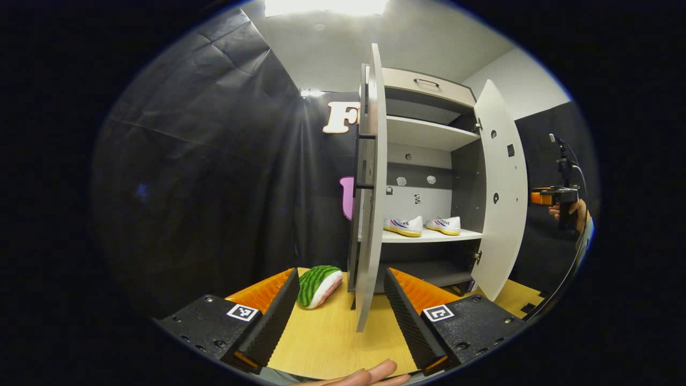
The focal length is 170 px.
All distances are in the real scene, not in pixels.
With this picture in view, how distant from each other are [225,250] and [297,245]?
612mm

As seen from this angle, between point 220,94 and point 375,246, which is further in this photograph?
point 220,94

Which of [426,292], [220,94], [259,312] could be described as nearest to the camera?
[259,312]

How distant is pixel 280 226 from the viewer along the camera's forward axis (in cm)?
89.9

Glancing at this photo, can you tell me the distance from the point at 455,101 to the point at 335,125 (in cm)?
73.7

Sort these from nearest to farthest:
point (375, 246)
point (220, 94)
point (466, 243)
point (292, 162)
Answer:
1. point (375, 246)
2. point (220, 94)
3. point (466, 243)
4. point (292, 162)

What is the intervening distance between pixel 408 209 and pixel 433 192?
161 millimetres

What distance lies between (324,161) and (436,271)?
0.911 metres

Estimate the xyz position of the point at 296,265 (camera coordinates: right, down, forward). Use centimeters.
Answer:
(-31.5, 54.0, 105.2)

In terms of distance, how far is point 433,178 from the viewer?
2.449 feet

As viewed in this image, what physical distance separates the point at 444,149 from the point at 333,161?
2.139 ft

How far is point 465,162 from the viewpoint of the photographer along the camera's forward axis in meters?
0.622

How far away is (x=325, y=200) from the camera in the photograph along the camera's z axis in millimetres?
1045

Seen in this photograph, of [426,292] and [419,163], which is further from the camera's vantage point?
[419,163]

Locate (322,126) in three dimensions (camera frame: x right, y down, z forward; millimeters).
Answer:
(-128, -526, 1049)

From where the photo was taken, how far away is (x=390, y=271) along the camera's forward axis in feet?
0.447

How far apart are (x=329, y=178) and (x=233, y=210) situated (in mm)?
628

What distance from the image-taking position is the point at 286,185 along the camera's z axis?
96.8cm

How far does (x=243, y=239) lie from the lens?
58.7cm

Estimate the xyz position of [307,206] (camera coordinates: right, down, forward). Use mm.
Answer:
(-217, 72, 1048)

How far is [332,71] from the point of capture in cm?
80.1

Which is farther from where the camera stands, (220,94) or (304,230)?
(304,230)

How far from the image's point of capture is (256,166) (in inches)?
25.83
